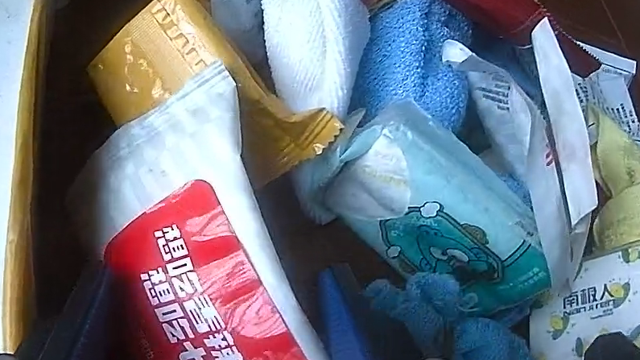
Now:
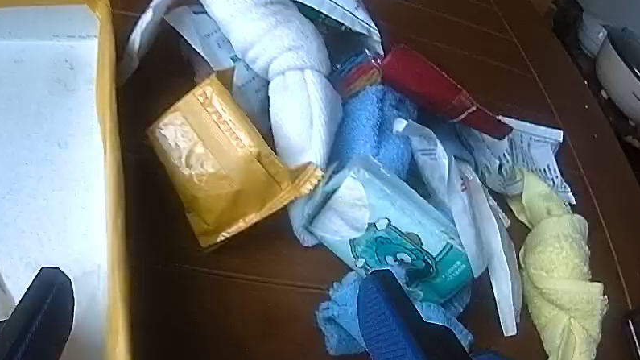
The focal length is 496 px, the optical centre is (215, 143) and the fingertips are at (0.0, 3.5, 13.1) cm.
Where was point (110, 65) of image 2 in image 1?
out of view
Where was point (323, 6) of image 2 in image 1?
out of view
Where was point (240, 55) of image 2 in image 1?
out of view
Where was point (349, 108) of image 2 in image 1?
[381, 25]
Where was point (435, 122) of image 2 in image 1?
[494, 45]
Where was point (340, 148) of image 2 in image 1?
[366, 86]
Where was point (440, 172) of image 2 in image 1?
[513, 131]
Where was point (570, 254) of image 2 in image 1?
out of view
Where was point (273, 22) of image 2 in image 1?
out of view
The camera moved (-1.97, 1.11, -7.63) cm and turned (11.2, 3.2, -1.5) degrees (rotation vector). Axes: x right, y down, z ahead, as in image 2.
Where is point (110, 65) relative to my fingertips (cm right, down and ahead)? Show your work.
Same point in image 1: out of view, so can't triangulate
Depth by eye ≈ 24.2 cm
Right of the camera = (x − centre x) × depth ÷ focal length = (110 − 215) × 24.2 ÷ 496 = -5.1 cm
Down from the camera = (y − centre y) × depth ÷ focal length = (65 − 143) × 24.2 ÷ 496 = -3.8 cm
Offset = (right, down, depth) − fingertips = (-5.1, -3.8, 24.2) − (0.0, 3.5, 13.1) = (-5.1, -7.3, 11.1) cm
Between the fingers? no
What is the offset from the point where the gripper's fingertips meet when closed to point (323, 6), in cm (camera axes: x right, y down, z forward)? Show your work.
Same point in image 1: out of view, so can't triangulate
Depth by eye ≈ 25.5 cm
Right of the camera ≈ 5.8 cm
Down from the camera ≈ -7.4 cm
Offset = (right, down, depth) − fingertips = (5.8, -7.4, 25.5) − (0.0, 3.5, 13.1) = (5.8, -10.9, 12.4) cm
Between the fingers? no
